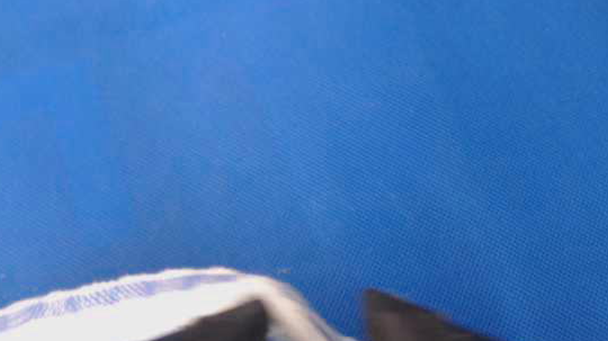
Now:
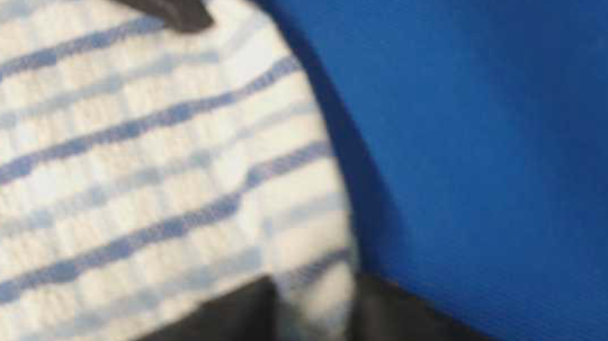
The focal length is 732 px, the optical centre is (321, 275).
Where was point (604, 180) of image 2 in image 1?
out of view
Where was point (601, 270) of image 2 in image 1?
out of view
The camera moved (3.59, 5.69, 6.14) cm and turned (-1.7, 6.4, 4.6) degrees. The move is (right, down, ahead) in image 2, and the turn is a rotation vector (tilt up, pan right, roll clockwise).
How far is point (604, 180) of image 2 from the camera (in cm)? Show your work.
Same point in image 1: out of view, so can't triangulate
Depth ≈ 17.5 cm
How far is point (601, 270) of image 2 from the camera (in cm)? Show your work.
Same point in image 1: out of view, so can't triangulate
Depth ≈ 17.0 cm
